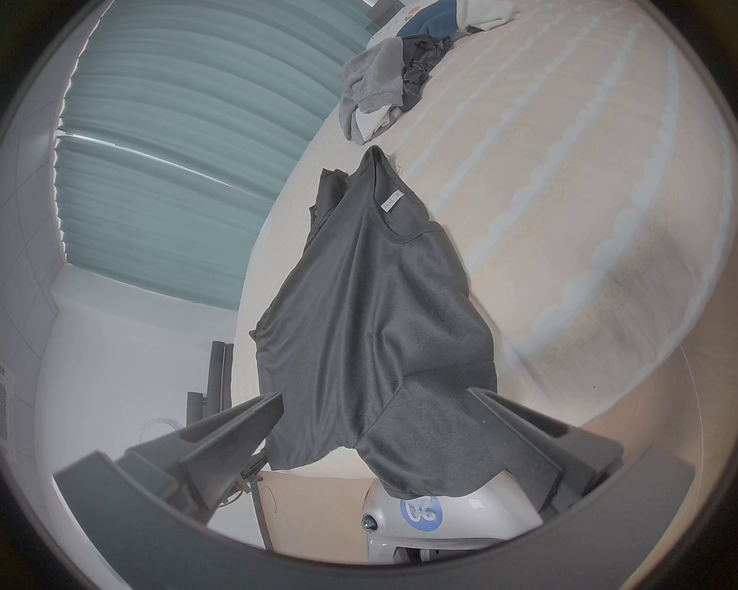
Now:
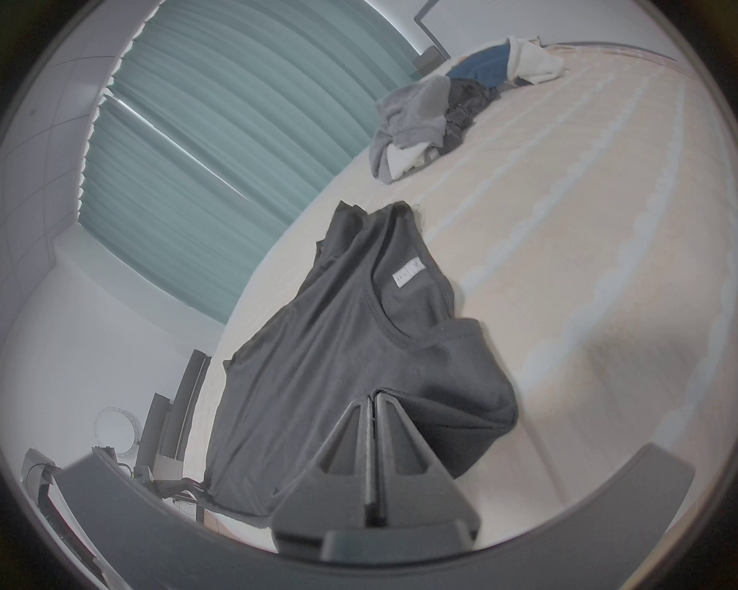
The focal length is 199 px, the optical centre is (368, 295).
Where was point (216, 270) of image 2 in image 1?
[215, 261]
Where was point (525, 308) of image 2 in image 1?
[463, 223]
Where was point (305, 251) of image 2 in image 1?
[299, 218]
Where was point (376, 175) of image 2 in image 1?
[349, 138]
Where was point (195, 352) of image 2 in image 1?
[214, 343]
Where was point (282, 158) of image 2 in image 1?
[253, 137]
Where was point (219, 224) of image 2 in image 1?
[207, 217]
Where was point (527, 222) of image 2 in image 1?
[466, 163]
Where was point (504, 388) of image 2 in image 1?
[452, 273]
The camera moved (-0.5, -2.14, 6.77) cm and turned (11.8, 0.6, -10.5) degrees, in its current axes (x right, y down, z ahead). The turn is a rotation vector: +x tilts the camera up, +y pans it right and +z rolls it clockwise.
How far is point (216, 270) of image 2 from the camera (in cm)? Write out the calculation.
In image 1: (215, 261)
Lens distortion: too large to triangulate
Depth by eye ≈ 173.0 cm
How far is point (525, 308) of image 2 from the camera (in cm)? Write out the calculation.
In image 1: (463, 223)
Lens distortion: too large to triangulate
Depth by eye ≈ 10.1 cm
